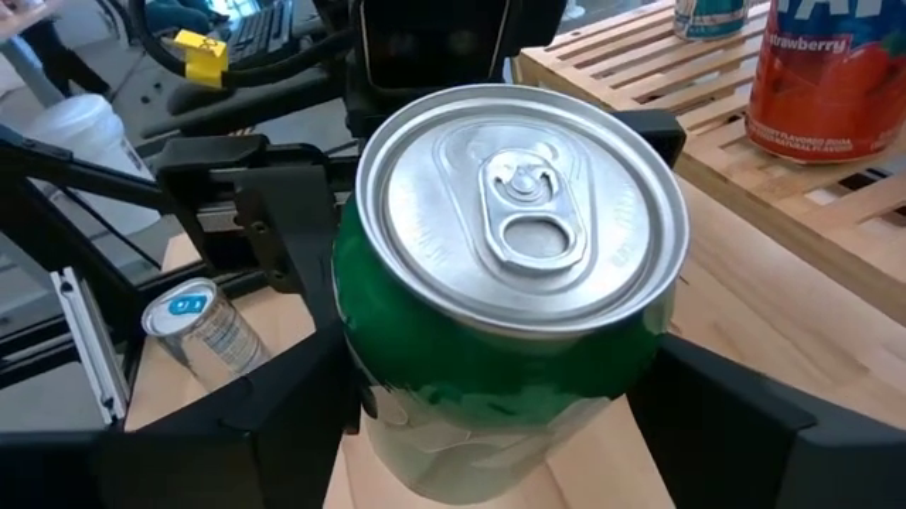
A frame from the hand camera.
Suppose a leash fixed at the camera lets a toy go as far as the lid seen at <520, 198> at most. Could the toy get to the red fanta can seen at <826, 118>? No
If a torch held at the camera lights two identical objects, which ends up lit more strongly, the lid seen at <520, 198> or the red fanta can seen at <826, 118>? The lid
With image x growing to the right, if the target is the red fanta can seen at <826, 118> and the gripper is at the lid seen at <520, 198>, is the error (target x minus gripper x) negative or positive? Positive
If this image were a map with north pointing down, which of the red fanta can seen at <826, 118> or the lid seen at <520, 198> would lie further north? The lid
